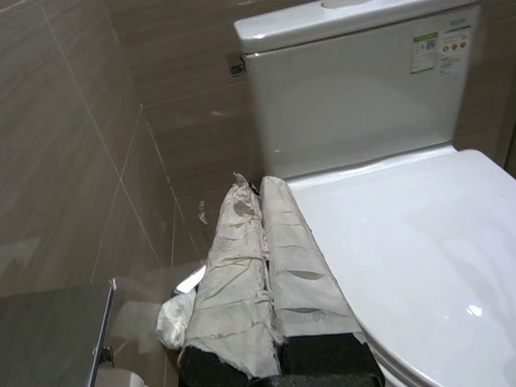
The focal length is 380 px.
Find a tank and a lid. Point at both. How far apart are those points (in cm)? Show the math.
Tank: at (348, 98), depth ≈ 71.2 cm
Lid: at (429, 260), depth ≈ 55.4 cm
Offset in the image plane ≈ 29.7 cm
Depth offset = 71.2 − 55.4 = 15.8 cm
Total distance = √(offset in the image plane² + depth offset²) = √(29.7² + 15.8²) = 33.6 cm
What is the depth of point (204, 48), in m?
0.880
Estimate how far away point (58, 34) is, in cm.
54.2
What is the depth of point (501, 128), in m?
1.048
